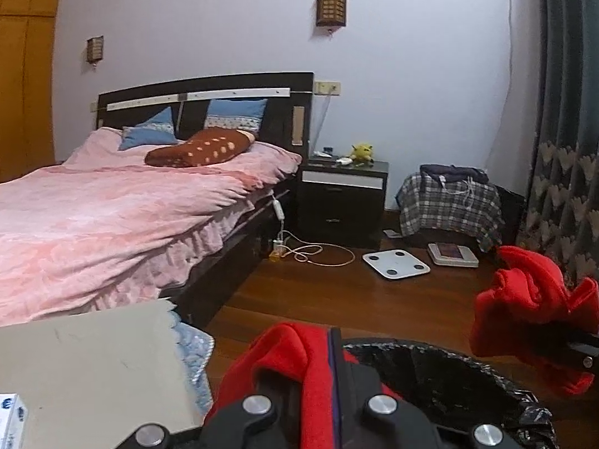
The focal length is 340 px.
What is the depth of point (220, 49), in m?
2.057
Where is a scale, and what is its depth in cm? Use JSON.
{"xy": [396, 265], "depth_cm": 179.5}
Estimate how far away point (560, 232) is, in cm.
138.5
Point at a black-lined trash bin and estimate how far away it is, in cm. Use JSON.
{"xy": [471, 393], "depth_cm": 36.5}
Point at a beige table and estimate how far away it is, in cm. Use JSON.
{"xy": [54, 381], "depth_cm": 31.5}
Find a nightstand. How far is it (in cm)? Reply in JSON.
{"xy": [343, 198], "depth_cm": 189.7}
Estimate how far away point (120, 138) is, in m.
2.114
